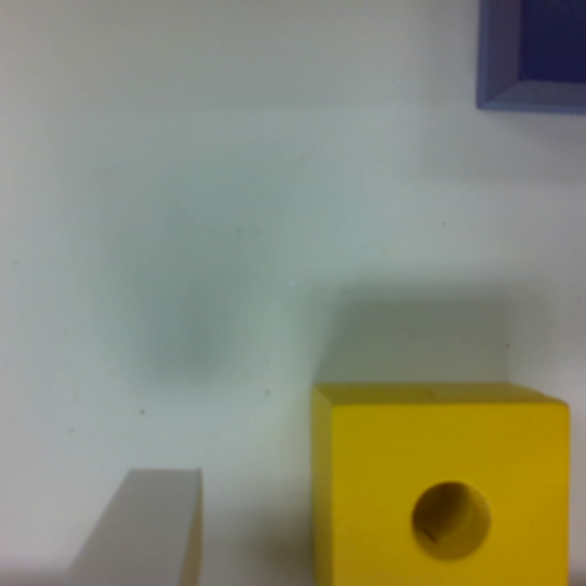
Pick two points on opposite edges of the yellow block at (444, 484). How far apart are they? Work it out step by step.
Physical span ~ 5.3 cm
Endpoints: (316, 484), (567, 484)
Apparent span = 567 - 316 = 251 px
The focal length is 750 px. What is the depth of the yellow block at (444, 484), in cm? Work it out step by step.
Depth = focal length * physical span / apparent span = 750 * 5.3 / 251 = 15.8 cm
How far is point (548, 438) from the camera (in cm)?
15.8
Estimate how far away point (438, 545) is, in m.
0.165
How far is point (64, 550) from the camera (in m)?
0.185
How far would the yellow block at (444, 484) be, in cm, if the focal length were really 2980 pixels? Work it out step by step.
Depth = focal length * physical span / apparent span = 2980 * 5.3 / 251 = 62.9 cm
